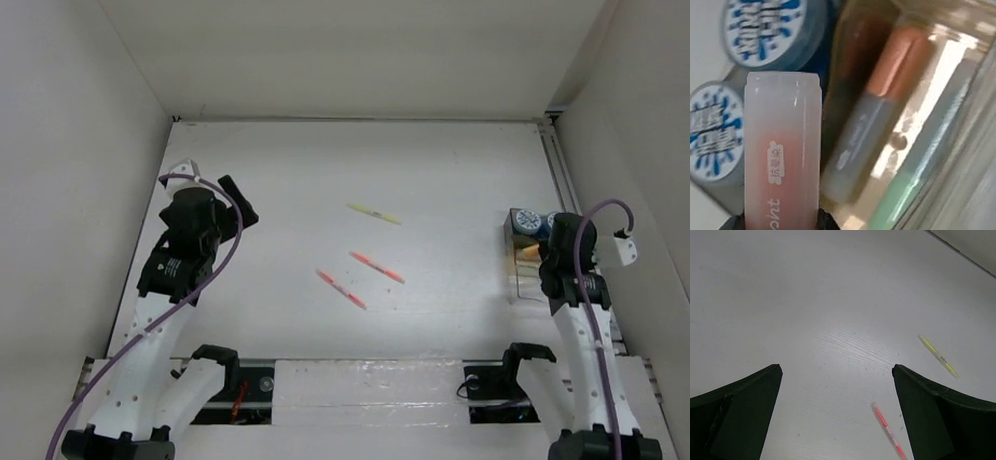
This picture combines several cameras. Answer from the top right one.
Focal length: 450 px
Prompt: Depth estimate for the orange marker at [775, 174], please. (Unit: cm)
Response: From the lens, the orange marker at [775, 174] is about 13.4 centimeters away.

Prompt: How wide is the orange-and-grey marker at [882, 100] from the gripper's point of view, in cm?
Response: To grasp the orange-and-grey marker at [882, 100], the gripper must open about 2.6 centimeters.

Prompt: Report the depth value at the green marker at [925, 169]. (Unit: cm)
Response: The distance between the lens and the green marker at [925, 169] is 26.3 centimeters.

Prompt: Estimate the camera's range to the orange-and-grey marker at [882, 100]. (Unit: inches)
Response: Along the camera's viewing axis, the orange-and-grey marker at [882, 100] is 10.6 inches out.

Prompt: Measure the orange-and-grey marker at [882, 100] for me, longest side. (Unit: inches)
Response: The length of the orange-and-grey marker at [882, 100] is about 4.6 inches.

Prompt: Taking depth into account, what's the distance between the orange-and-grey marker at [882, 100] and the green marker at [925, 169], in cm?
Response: The green marker at [925, 169] lies at a distance from the orange-and-grey marker at [882, 100] of about 4.8 centimeters.

